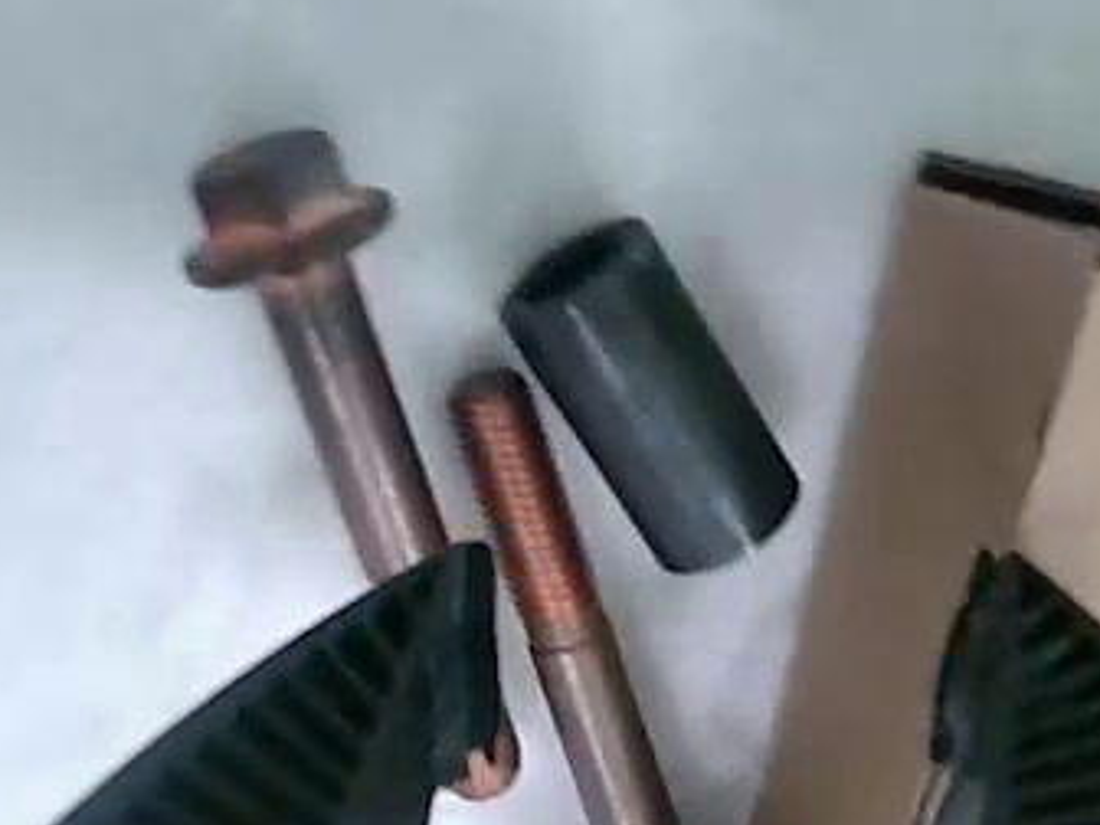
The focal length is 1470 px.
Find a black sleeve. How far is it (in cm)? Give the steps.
Position in the image: (649, 397)
Endpoints: (556, 244), (743, 555)
Size in pixels = √((743 − 556)² + (555 − 244)²) = 363 px
Real size ≈ 3.7 cm
Depth = focal length × real size ÷ size in pixels = 1470 × 3.7 ÷ 363 = 15.0 cm
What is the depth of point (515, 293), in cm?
15.0
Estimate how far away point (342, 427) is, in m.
0.141
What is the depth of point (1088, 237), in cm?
13.7
